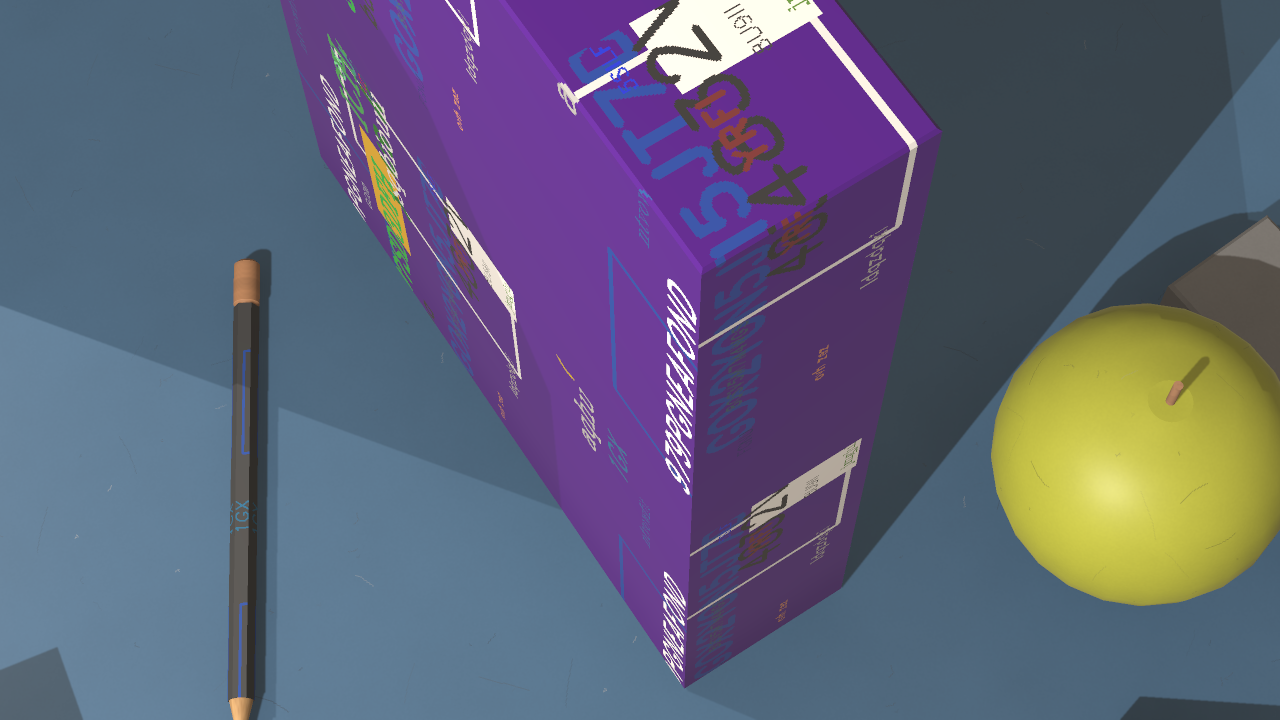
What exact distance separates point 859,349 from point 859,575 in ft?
0.587

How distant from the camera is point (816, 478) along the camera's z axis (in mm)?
579

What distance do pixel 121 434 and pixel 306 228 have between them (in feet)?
0.269

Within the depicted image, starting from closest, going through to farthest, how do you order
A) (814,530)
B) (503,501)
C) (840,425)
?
(840,425)
(814,530)
(503,501)

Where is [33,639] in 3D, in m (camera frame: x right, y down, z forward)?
(-0.167, 0.077, 0.679)

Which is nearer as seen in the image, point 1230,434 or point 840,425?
point 840,425

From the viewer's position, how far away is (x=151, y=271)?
2.375 feet

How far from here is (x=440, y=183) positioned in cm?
59.6

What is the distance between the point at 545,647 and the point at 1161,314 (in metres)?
0.189

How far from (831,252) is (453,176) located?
14.4 cm

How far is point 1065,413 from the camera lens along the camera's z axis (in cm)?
63.2

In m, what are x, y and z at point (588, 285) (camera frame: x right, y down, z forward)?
(-0.011, -0.016, 0.514)

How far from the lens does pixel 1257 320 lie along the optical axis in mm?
683

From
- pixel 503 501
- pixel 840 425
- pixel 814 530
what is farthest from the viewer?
pixel 503 501

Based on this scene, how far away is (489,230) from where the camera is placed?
1.884ft

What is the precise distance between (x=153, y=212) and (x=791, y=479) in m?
0.253

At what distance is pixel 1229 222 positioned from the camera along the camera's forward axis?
728mm

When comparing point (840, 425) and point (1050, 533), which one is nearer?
point (840, 425)

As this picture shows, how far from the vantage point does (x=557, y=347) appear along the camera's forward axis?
0.577 meters

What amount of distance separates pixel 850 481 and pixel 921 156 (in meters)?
0.165

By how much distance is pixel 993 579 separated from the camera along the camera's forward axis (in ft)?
2.246

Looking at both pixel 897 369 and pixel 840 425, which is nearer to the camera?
pixel 840 425

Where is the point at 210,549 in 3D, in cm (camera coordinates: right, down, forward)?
(-12.0, 5.3, 68.9)
